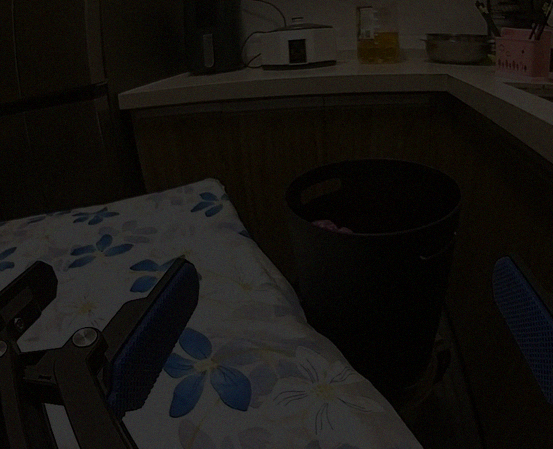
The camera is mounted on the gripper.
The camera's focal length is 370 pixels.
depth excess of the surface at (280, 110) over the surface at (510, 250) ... 412 mm
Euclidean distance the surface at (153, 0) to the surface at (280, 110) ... 701 mm
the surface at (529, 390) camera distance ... 440 mm
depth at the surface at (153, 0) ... 1095 mm
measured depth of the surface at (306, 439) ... 246 mm
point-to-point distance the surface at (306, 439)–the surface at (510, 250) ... 502 mm
